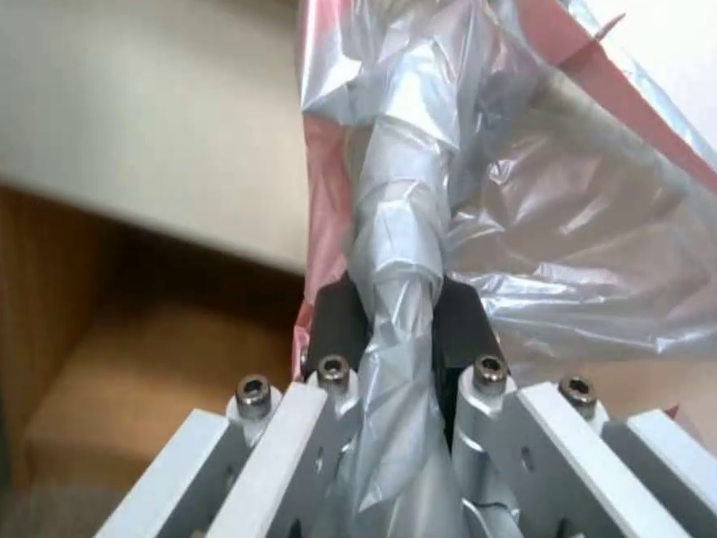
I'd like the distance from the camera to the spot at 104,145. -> 27.1 centimetres
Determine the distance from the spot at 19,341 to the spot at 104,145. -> 17.7 centimetres
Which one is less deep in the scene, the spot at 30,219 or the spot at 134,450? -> the spot at 30,219
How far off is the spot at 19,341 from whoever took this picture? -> 33.9 centimetres
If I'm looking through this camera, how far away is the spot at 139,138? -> 27.0 centimetres
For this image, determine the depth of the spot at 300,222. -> 30.9 centimetres
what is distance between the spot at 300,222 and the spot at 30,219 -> 22.5 centimetres
